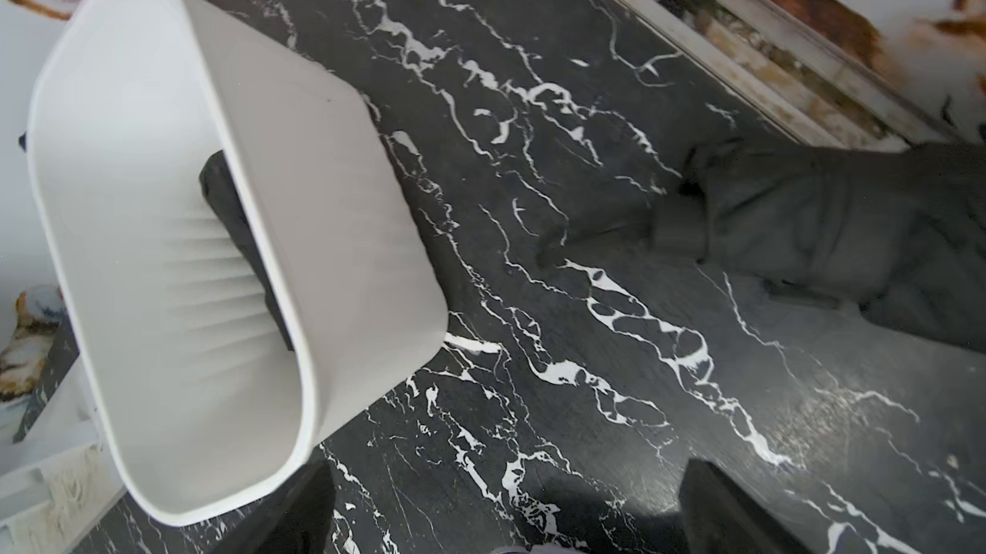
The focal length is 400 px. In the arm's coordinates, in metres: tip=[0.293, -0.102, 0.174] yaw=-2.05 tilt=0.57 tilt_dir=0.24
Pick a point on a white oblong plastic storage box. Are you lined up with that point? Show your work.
White oblong plastic storage box: pixel (163, 85)
Going straight down, the gripper lands at: (616, 330)
Error right in the picture ≈ -0.271 m
Error up in the picture ≈ 0.143 m
Picture right, in the arm's axes = (cos(yaw), sin(yaw)) = (cos(-2.05), sin(-2.05)) = (-0.461, -0.887)
Picture up, in the arm's axes = (-sin(yaw), cos(yaw)) = (0.887, -0.461)
Move = error right · picture right + error up · picture up = -0.271 · (-0.461, -0.887) + 0.143 · (0.887, -0.461) = (0.252, 0.174) m
New position = tip + move = (0.293, -0.102) + (0.252, 0.174) = (0.545, 0.072) m
Distance to move = √(0.252² + 0.174²) = 0.306 m
Lined up (within 0.02 m)? 0.306 ≥ 0.02, so no
